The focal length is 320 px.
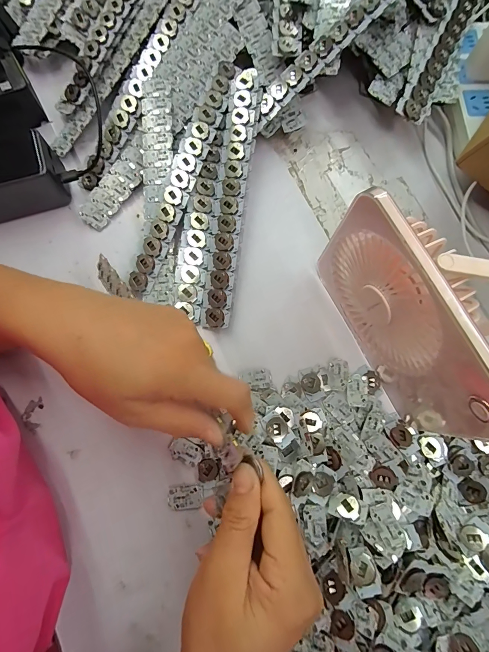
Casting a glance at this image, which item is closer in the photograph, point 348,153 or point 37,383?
point 37,383

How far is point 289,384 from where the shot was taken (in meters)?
0.301

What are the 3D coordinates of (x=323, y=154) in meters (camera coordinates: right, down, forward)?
(0.088, -0.192, 0.361)

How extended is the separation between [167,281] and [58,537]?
0.762ft

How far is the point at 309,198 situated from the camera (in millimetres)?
348

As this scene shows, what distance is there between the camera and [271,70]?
34.3 centimetres

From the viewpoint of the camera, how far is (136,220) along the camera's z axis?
0.338 m

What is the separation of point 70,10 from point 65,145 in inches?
5.72

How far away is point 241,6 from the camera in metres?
0.334

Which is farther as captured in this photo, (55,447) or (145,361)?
(55,447)

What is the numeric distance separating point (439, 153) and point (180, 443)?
410 millimetres

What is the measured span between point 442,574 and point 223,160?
15.82 inches

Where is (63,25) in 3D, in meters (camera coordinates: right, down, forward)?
(-0.193, -0.320, 0.344)

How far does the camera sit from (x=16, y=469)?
22.0cm

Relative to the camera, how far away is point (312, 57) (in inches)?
12.20

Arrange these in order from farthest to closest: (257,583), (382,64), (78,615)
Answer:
(382,64)
(78,615)
(257,583)

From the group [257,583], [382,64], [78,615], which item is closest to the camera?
[257,583]

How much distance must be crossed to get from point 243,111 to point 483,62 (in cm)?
25.5

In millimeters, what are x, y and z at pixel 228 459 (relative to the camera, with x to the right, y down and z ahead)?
(-11, 89, 215)

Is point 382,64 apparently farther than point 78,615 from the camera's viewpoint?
Yes

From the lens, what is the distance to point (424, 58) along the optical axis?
1.078 ft

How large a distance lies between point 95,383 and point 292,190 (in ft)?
0.904

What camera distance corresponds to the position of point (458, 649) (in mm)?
233
